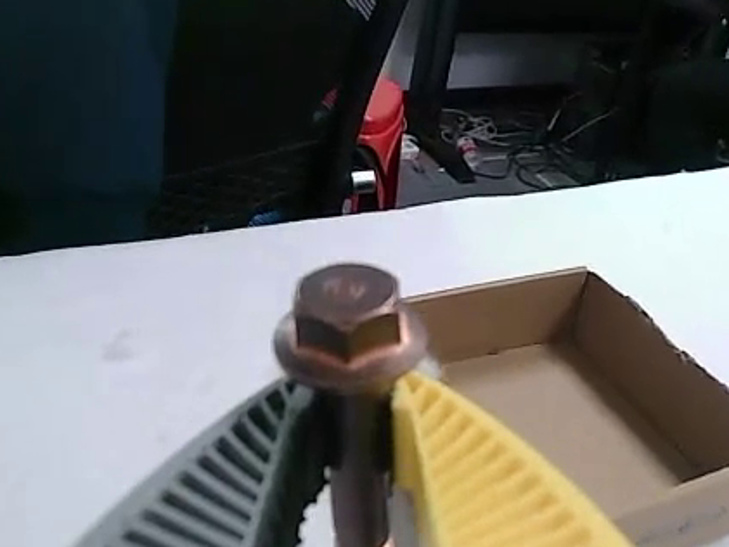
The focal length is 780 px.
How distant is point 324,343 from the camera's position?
0.110 meters

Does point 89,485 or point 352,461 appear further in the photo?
point 89,485

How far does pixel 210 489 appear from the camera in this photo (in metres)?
0.098

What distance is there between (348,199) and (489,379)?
1.515ft

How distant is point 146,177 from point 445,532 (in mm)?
455

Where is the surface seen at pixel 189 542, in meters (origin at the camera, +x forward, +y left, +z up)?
(0.090, 0.020, -0.030)

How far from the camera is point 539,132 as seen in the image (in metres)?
2.589

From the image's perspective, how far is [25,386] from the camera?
1.249 ft

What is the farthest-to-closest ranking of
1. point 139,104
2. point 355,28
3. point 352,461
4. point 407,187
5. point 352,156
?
1. point 407,187
2. point 352,156
3. point 355,28
4. point 139,104
5. point 352,461

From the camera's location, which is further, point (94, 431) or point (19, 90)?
point (19, 90)

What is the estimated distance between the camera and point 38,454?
350mm

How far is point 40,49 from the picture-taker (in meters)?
0.452

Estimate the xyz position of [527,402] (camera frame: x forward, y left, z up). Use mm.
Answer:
(408, -85, -67)

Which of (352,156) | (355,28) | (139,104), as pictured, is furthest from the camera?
(352,156)

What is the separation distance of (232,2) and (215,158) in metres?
0.178

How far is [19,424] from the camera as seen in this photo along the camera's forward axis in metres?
0.362

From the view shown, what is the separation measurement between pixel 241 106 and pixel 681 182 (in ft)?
1.268

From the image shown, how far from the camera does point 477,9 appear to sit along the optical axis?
231.4 cm

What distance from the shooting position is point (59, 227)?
0.502 m

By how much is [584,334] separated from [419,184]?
1.778m

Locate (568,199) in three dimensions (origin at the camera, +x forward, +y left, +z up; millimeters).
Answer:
(618, -163, 59)

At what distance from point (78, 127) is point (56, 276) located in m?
0.093

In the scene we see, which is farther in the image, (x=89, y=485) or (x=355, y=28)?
(x=355, y=28)
